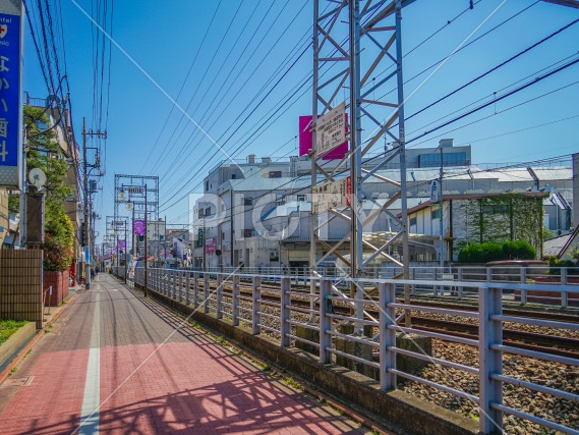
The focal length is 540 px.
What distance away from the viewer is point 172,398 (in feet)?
22.4

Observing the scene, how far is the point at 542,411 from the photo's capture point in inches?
250

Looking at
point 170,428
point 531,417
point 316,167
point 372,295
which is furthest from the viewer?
point 372,295

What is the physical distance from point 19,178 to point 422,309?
585 cm

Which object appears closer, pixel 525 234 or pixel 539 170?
pixel 525 234

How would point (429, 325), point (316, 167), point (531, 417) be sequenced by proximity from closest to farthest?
point (531, 417), point (316, 167), point (429, 325)

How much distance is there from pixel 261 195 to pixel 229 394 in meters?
52.7

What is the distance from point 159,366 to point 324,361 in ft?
10.0

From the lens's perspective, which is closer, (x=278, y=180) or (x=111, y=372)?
(x=111, y=372)

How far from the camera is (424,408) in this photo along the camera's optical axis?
5.13m

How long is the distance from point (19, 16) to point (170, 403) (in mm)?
5904

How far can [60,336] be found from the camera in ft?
42.5

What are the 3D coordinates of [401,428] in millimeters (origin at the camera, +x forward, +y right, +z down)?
(5403, 1115, 2098)

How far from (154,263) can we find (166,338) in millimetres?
60217

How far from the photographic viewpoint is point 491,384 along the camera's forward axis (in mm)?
4384

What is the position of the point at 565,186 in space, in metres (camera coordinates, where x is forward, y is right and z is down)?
(51.09, 25.97, -2.88)

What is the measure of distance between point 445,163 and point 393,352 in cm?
6573

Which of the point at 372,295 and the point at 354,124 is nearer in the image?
the point at 354,124

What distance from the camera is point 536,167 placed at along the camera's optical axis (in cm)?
5459

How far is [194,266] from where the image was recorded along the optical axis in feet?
257

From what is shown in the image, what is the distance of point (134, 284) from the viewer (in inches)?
1798

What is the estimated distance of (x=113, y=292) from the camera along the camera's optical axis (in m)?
35.1

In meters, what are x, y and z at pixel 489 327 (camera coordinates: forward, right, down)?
(4.35, 1.61, 0.88)
